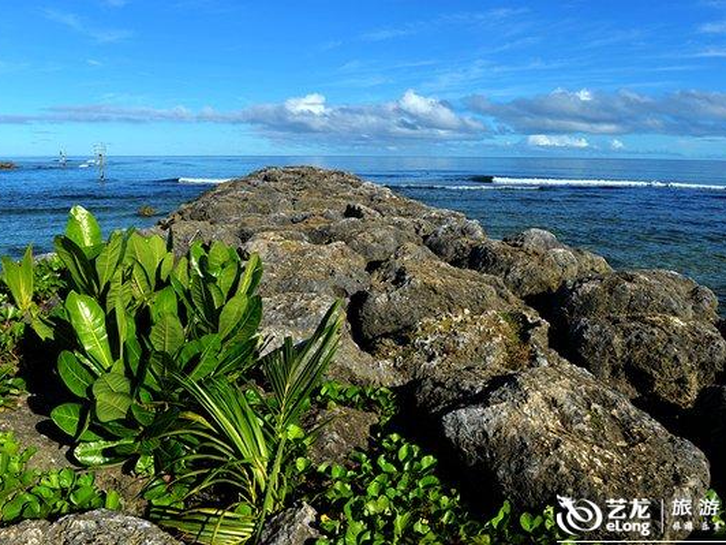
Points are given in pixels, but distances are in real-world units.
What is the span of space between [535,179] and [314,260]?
250 ft

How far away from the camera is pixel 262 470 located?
371cm

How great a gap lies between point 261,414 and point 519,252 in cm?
633

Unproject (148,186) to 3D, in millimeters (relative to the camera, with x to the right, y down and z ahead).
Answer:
(-23158, -9265, 65098)

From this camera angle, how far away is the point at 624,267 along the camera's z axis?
20.2 m

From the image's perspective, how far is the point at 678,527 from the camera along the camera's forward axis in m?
3.68

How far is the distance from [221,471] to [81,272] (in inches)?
81.3

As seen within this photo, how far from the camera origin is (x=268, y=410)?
15.3 ft

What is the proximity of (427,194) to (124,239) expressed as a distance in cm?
4999

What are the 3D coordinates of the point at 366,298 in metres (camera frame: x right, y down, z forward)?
(0.04, 0.31, 7.14)

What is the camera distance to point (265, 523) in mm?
3508

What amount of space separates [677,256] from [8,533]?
23.9 m

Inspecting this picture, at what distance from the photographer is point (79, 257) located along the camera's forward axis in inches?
182

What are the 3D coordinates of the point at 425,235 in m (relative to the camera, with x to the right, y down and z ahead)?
(1.41, -0.84, 13.67)

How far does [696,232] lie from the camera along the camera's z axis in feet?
94.2

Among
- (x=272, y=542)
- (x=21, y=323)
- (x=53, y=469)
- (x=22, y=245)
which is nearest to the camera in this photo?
(x=272, y=542)

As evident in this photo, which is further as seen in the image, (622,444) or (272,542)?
(622,444)

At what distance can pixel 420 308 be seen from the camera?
6.81m

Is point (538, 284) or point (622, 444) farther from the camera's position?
point (538, 284)

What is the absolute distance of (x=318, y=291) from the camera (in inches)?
305

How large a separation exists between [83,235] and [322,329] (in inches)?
94.1

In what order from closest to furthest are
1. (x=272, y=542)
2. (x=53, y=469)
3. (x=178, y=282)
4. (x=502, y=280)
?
(x=272, y=542) < (x=53, y=469) < (x=178, y=282) < (x=502, y=280)

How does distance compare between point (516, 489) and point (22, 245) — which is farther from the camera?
point (22, 245)
